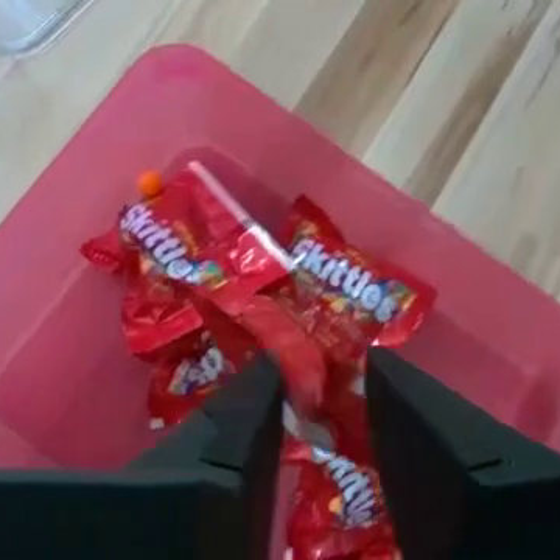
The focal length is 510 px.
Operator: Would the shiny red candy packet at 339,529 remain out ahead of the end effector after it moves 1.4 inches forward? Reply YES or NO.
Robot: YES.
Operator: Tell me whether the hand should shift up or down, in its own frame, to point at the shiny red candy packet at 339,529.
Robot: Down.
